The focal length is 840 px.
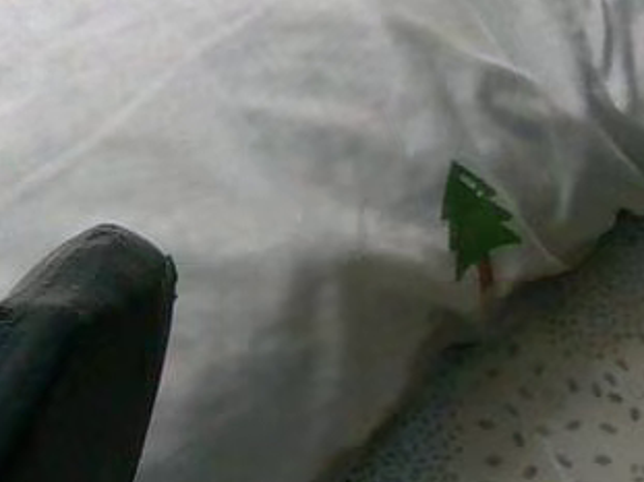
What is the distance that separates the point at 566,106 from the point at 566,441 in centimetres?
17.6

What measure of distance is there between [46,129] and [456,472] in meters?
0.254

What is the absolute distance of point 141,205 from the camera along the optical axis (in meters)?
0.301

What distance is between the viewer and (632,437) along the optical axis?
436 millimetres

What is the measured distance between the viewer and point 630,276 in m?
0.501

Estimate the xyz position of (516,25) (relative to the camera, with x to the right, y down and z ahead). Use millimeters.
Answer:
(90, -100, 384)

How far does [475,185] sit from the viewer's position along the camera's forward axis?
35.3 centimetres

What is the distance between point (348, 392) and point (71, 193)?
0.130m

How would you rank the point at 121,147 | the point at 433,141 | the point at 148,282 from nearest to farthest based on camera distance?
the point at 148,282
the point at 121,147
the point at 433,141

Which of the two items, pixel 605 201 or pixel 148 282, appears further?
pixel 605 201

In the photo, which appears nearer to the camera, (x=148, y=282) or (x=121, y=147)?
(x=148, y=282)

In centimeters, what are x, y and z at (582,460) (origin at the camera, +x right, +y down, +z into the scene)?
(13.5, 11.3, 42.6)

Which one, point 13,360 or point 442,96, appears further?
point 442,96

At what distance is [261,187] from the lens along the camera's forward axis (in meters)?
0.315

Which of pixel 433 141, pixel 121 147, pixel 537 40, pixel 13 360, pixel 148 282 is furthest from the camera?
pixel 537 40

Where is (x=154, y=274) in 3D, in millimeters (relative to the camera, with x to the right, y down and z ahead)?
(-19, 4, 97)

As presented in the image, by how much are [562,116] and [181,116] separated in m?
0.173

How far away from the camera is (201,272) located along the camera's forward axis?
0.978ft

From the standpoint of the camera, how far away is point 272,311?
0.999 feet

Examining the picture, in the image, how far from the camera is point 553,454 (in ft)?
1.405

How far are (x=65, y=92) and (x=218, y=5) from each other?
0.074 metres

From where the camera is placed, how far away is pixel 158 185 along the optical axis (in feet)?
1.002

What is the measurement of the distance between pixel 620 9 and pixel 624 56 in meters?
0.028
